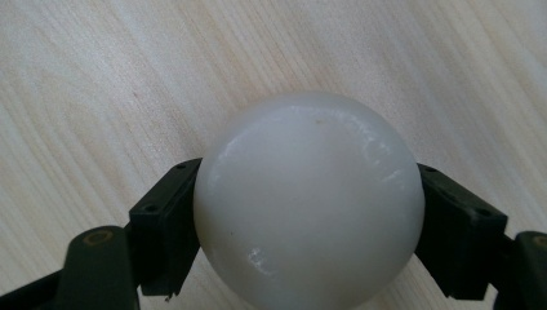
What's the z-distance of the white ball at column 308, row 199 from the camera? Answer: ~2.7 in
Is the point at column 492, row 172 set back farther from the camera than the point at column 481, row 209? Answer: yes
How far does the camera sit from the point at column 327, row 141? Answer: ~2.7 in
